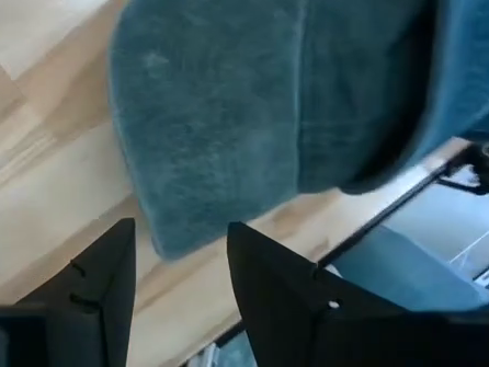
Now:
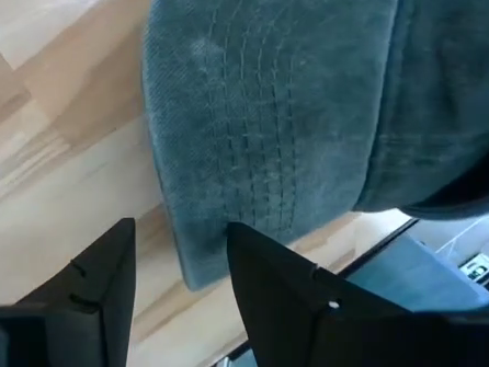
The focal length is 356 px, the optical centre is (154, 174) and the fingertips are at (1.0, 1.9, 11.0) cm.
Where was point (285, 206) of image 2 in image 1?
[229, 182]
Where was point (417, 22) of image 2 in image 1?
[317, 33]
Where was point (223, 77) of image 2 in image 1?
[169, 81]
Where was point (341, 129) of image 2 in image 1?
[269, 118]
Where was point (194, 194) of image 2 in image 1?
[152, 171]
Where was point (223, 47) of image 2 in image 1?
[168, 59]
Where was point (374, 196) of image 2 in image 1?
[311, 176]
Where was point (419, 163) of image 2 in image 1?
[336, 144]
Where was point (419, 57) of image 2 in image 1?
[322, 59]
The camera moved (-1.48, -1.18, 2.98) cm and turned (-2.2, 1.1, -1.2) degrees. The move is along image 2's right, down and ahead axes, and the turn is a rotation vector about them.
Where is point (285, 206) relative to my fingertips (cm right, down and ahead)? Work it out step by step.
Match in image 1: (229, 182)
Lens distortion: small
Without the rotation = (229, 182) rotated by (2.2, -1.1, 1.2) degrees = (222, 170)
Disparity in x = 222 - 285 = -63 px
Pixels from centre = 222 - 154 = 68 px
Depth = (focal length * move right - pixels from centre * move ahead) / disparity = (356 * (-1.48) - 68 * 2.98) / (-63) = (-526.88 - 202.64) / (-63) = -729.52 / (-63) = 11.6 cm
Right of the camera = (x - centre x) * depth / focal length = (285 - 154) * 11.6 / 356 = 4.3 cm
Down from the camera = (y - centre y) * depth / focal length = (206 - 174) * 11.6 / 356 = 1.0 cm
Offset = (right, down, depth) - fingertips = (4.3, 1.0, 11.6) - (1.0, 1.9, 11.0) = (3.3, -0.9, 0.6) cm
Between the fingers? maybe
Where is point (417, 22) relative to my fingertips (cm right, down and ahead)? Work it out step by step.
Match in image 1: (317, 33)
Lens distortion: small
Without the rotation = (317, 33) rotated by (2.2, -1.1, 1.2) degrees = (314, 22)
Disparity in x = 314 - 417 = -103 px
Pixels from centre = 314 - 154 = 160 px
Depth = (focal length * move right - pixels from centre * move ahead) / disparity = (356 * (-1.48) - 160 * 2.98) / (-103) = (-526.88 - 476.8) / (-103) = -1003.68 / (-103) = 9.7 cm
Right of the camera = (x - centre x) * depth / focal length = (417 - 154) * 9.7 / 356 = 7.2 cm
Down from the camera = (y - centre y) * depth / focal length = (22 - 174) * 9.7 / 356 = -4.1 cm
Offset = (right, down, depth) - fingertips = (7.2, -4.1, 9.7) - (1.0, 1.9, 11.0) = (6.2, -6.0, -1.3) cm
Between the fingers? no
